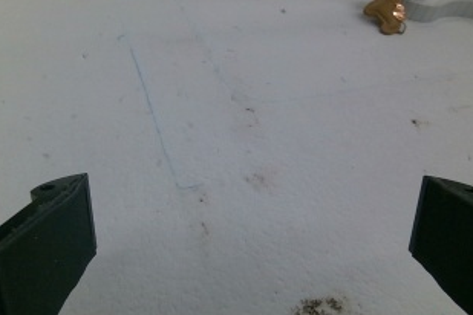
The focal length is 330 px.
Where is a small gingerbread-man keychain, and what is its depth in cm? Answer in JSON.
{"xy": [384, 8], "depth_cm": 30.3}
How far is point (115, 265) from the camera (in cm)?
14.4
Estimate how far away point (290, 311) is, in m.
0.141
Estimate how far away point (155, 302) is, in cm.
13.7
